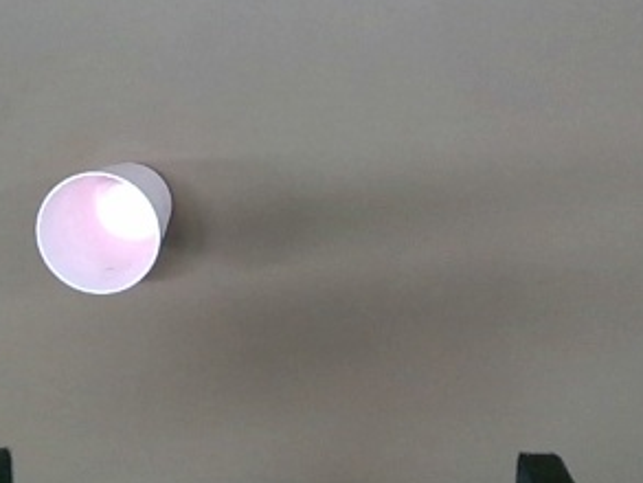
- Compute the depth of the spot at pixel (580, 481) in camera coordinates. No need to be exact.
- approximately 64 cm
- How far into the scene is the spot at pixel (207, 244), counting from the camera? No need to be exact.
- approximately 60 cm
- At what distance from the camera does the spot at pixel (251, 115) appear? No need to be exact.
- approximately 57 cm
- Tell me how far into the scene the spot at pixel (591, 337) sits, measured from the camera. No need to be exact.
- approximately 61 cm
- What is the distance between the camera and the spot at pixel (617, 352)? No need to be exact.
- approximately 61 cm
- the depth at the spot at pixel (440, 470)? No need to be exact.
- approximately 65 cm
